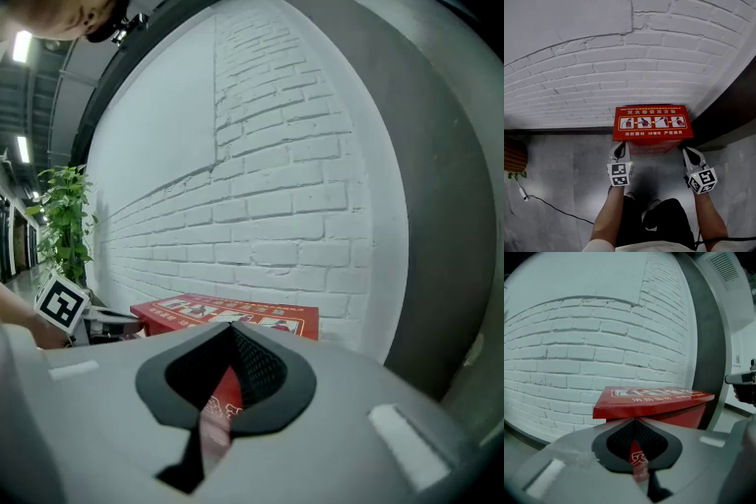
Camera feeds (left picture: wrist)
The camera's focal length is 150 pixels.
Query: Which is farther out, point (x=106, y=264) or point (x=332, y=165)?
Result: point (x=106, y=264)
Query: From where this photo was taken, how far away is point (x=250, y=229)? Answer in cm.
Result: roughly 38.9 cm
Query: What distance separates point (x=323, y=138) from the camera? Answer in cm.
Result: roughly 29.2 cm
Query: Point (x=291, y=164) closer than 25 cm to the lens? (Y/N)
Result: N
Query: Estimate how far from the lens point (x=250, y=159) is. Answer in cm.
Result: roughly 36.8 cm
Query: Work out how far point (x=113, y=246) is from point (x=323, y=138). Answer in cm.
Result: roughly 131.8 cm
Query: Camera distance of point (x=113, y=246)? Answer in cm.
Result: roughly 81.9 cm
